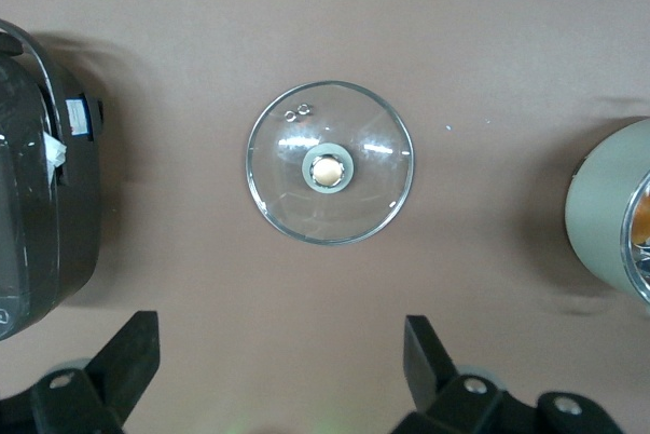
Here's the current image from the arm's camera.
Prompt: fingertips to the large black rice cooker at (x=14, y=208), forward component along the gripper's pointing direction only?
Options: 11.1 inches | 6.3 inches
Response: 11.1 inches

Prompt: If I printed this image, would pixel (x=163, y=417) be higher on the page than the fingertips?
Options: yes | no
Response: no

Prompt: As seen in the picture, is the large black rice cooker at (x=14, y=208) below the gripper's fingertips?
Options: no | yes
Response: no

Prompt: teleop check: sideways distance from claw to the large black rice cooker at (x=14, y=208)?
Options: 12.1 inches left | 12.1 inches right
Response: 12.1 inches left

